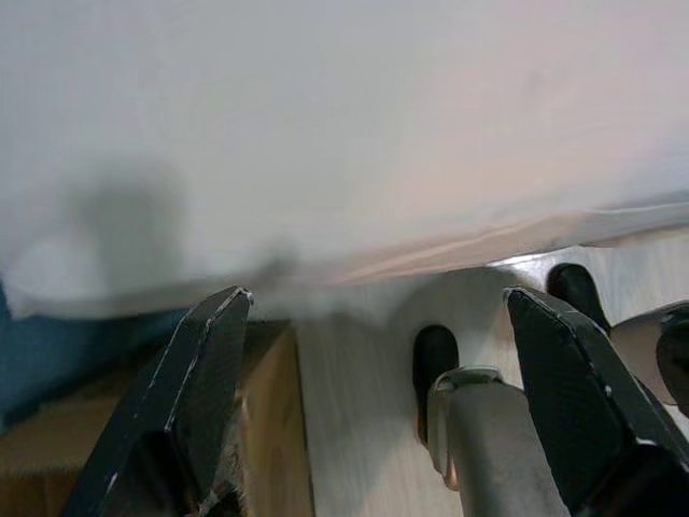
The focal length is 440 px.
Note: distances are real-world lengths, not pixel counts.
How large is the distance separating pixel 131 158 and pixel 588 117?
0.270 m

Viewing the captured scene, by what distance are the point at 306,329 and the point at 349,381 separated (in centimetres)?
10.3

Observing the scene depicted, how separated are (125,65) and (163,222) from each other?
10.1 centimetres

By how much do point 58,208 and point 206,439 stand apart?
0.277m

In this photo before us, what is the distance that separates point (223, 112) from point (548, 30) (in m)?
0.189

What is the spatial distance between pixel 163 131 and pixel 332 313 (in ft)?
1.423

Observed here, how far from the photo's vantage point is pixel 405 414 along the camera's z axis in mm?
661

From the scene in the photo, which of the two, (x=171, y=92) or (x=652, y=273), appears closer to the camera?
(x=171, y=92)

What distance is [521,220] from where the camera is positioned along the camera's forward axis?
0.806ft

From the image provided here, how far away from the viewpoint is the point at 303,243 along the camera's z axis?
271 mm

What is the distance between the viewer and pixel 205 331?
0.272 feet

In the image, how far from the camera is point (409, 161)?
24.9 centimetres

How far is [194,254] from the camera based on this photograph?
0.928 ft

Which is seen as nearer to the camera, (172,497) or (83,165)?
(172,497)

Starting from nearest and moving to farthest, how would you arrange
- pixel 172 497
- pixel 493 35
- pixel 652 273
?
pixel 172 497 < pixel 493 35 < pixel 652 273

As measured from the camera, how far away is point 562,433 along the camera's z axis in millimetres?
82

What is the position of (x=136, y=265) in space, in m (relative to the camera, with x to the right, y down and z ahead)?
(-0.141, 0.005, 0.291)

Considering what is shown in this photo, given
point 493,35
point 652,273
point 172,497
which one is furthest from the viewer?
point 652,273

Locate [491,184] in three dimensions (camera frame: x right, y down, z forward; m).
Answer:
(0.080, -0.041, 0.244)

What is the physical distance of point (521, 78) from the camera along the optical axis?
23.7 cm

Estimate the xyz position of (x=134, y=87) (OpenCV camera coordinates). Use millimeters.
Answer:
(-134, -106, 272)

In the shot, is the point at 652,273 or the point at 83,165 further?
the point at 652,273

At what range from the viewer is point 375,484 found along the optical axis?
65.8 cm
